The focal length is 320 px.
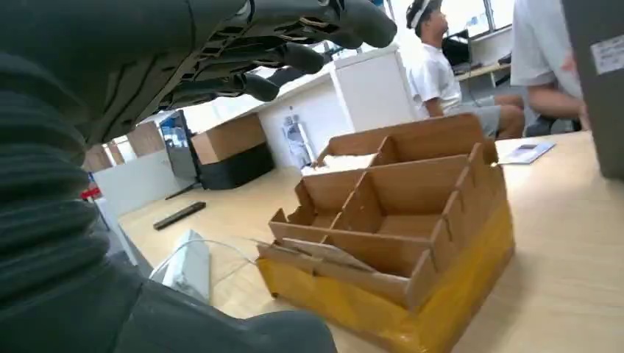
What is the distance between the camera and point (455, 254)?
0.223m

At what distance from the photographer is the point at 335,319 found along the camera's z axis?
0.288 metres

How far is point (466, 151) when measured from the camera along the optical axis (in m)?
0.289

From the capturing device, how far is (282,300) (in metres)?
0.357

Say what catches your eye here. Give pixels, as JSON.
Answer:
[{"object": "cardboard organiser", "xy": [398, 234]}]

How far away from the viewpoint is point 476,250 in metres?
0.240
